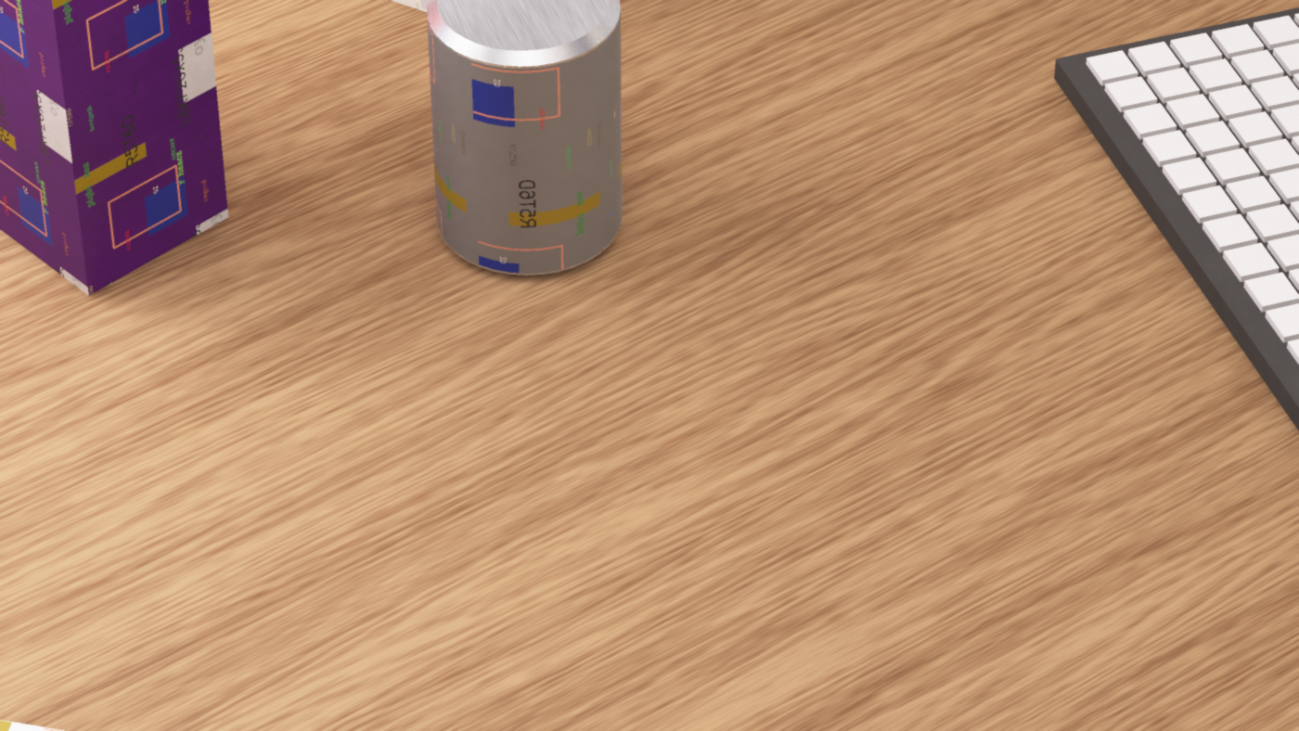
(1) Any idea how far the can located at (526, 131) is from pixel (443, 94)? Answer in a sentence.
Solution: A straight line from the can located at (526, 131) to pixel (443, 94) would be 0.04 metres long.
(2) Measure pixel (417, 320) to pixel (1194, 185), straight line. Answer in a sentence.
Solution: Pixel (417, 320) and pixel (1194, 185) are 0.31 metres apart.
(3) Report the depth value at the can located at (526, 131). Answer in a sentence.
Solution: The distance from the camera to the can located at (526, 131) is 1.49 metres.
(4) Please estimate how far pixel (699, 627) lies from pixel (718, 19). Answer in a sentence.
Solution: From pixel (699, 627) to pixel (718, 19) it is 0.37 metres.
